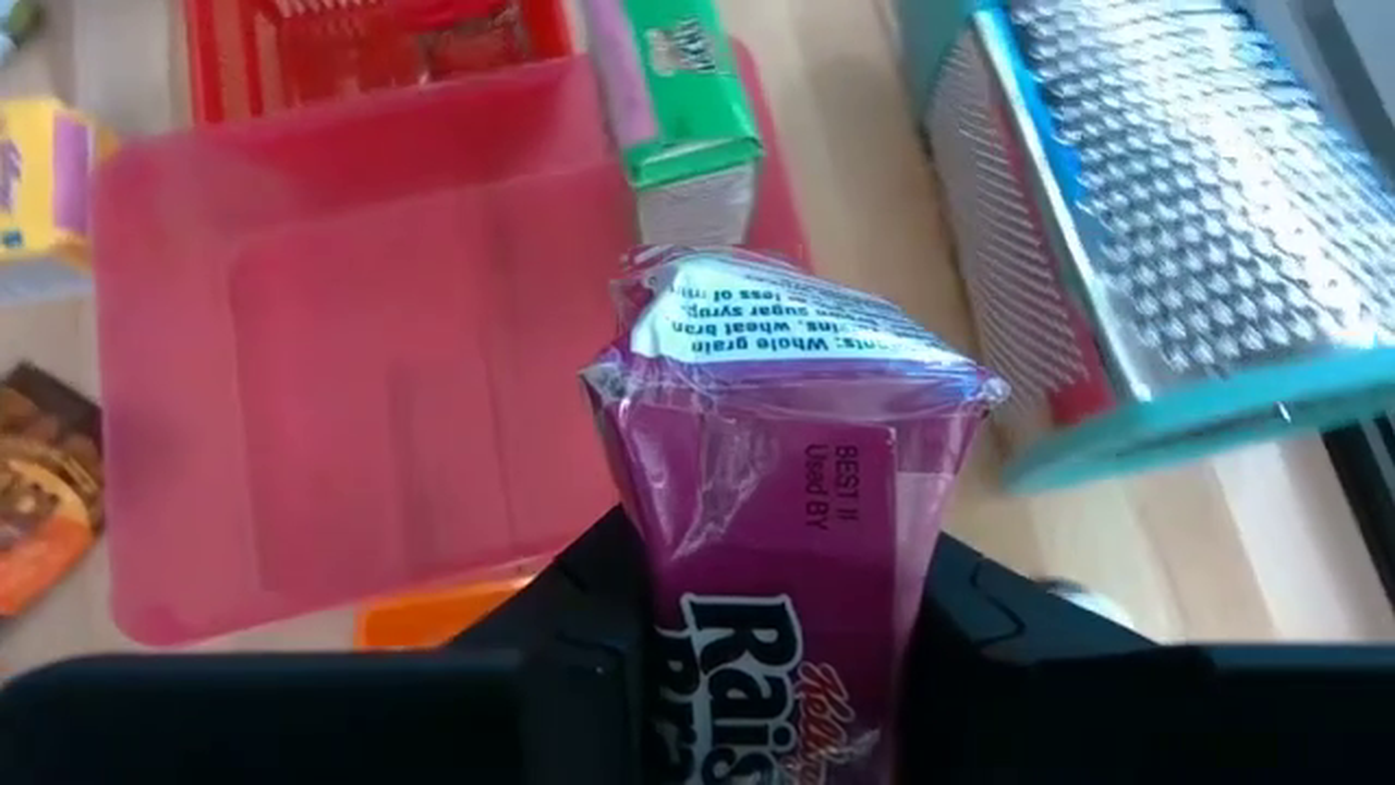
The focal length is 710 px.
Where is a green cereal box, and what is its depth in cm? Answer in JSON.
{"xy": [681, 112], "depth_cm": 20.2}
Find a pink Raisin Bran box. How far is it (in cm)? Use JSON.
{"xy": [792, 411], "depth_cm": 6.4}
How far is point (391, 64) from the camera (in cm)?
34.6
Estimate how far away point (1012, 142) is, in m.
0.257
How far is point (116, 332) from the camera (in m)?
0.247
